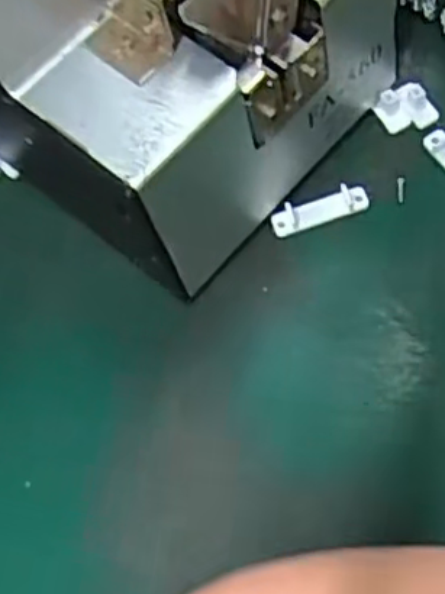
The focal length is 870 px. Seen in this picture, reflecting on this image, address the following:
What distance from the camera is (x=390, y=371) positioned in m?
0.297

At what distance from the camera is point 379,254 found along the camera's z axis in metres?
0.317

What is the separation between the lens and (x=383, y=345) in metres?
0.301

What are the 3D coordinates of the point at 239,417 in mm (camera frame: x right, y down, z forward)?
(6, 41, 295)

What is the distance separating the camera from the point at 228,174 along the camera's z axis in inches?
12.56

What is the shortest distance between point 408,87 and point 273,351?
116 millimetres

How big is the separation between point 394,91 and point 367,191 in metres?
0.041

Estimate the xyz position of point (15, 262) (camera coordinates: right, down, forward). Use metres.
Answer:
(-0.077, -0.013, 0.339)

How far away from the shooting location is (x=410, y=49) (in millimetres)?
356

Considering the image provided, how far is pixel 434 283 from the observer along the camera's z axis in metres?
0.311

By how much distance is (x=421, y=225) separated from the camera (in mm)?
318

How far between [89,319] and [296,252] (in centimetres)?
7.9

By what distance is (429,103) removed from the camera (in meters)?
0.330

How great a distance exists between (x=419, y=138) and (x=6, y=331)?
0.171 metres

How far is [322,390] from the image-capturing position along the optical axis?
297 millimetres

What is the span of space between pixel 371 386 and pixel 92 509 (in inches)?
4.05

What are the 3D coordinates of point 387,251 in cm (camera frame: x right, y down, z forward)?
(6.2, -1.7, 31.7)

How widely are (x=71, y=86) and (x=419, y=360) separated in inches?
5.71
